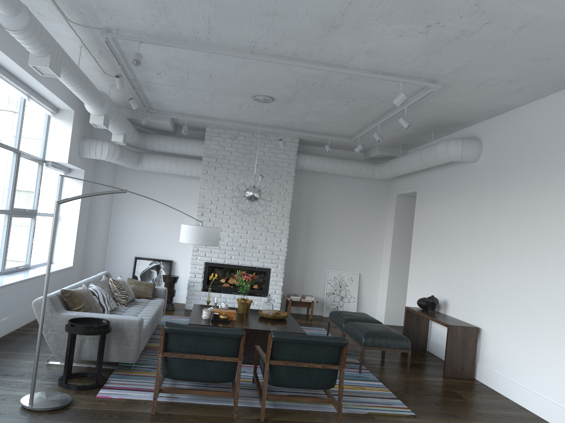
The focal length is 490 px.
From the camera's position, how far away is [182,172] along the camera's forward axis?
868cm

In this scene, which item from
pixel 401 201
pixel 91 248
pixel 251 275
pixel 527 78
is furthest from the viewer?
pixel 401 201

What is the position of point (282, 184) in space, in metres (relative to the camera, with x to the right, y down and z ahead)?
(0.00, -0.49, 8.75)

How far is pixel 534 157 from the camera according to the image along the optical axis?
17.2 feet

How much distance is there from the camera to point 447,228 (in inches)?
277

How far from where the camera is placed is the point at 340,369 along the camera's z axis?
4010 mm

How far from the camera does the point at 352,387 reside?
16.2 ft

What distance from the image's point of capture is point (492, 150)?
6.09 metres

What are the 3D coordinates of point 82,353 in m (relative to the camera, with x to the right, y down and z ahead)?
(-1.82, 1.30, 4.46)

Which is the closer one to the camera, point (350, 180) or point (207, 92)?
point (207, 92)

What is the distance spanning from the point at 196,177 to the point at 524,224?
5.76 metres

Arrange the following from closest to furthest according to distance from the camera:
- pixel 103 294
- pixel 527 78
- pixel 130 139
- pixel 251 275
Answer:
pixel 527 78
pixel 103 294
pixel 251 275
pixel 130 139

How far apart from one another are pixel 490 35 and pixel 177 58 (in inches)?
122

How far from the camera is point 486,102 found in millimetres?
5577

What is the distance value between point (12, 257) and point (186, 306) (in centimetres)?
2690

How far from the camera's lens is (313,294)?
9362 millimetres

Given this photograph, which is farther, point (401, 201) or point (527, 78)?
point (401, 201)

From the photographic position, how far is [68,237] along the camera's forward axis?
795cm

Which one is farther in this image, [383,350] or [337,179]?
[337,179]

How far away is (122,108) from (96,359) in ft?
16.1

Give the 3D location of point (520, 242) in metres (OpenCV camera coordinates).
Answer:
(2.59, 0.34, 5.32)

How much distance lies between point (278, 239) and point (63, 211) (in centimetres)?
360

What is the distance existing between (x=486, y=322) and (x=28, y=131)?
107ft
